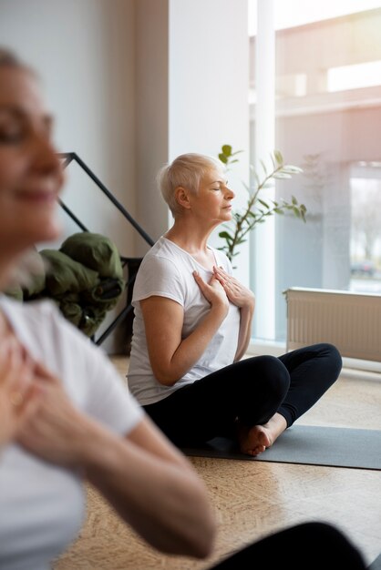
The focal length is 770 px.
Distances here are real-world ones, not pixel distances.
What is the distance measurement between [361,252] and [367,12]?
1.44 m

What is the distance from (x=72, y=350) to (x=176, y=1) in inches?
170

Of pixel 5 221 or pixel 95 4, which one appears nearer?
pixel 5 221

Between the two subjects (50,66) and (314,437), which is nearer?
(314,437)

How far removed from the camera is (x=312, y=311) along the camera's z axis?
449cm

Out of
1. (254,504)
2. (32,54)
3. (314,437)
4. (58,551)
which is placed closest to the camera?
(58,551)

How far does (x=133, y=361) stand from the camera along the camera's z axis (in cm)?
260

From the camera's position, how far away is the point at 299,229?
200 inches

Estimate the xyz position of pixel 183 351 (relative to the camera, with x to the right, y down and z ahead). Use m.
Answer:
(-0.02, 0.21, 2.43)

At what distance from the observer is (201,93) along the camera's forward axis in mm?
4871

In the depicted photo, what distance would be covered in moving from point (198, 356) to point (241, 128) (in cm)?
293

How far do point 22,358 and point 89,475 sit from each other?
130 millimetres

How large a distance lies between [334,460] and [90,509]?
88 cm

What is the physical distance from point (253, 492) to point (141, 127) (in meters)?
3.18

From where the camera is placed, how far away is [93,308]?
395 centimetres

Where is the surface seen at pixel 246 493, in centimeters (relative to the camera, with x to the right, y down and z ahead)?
(16, 61, 226)

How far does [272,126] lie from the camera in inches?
200

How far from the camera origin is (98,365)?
0.78 metres

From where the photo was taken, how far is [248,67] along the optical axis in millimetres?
5129

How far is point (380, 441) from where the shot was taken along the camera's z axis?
2.84 metres

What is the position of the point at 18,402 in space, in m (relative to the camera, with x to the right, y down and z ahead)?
(-0.15, 0.10, 0.67)

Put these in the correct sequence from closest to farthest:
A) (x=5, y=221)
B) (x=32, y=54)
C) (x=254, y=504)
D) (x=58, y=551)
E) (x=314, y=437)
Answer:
(x=5, y=221), (x=58, y=551), (x=254, y=504), (x=314, y=437), (x=32, y=54)

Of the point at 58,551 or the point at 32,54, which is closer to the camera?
the point at 58,551
